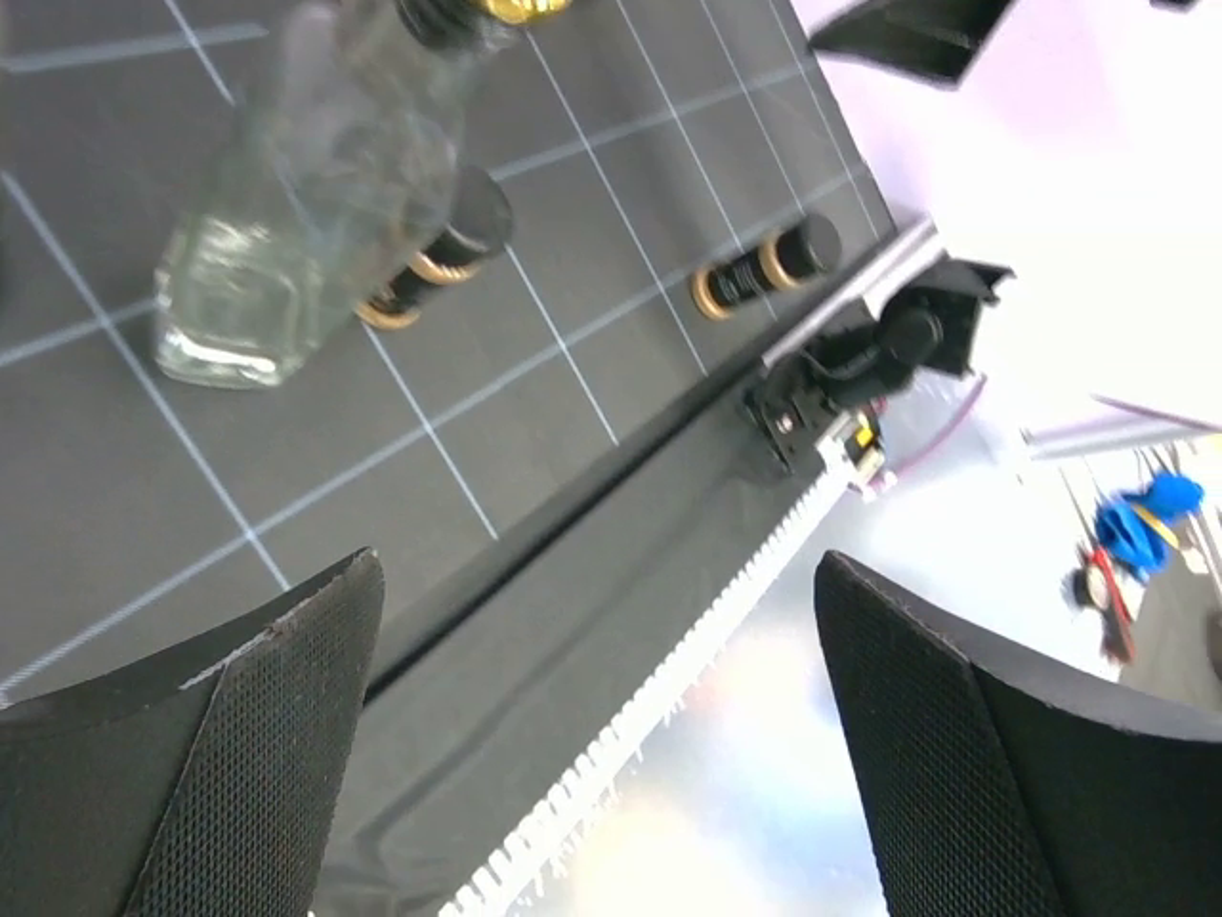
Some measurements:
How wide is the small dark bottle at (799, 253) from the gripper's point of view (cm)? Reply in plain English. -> I'd put it at 3.2 cm.
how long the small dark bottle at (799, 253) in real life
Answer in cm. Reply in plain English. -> It measures roughly 10.9 cm.
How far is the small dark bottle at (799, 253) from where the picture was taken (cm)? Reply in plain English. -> 47.5 cm.
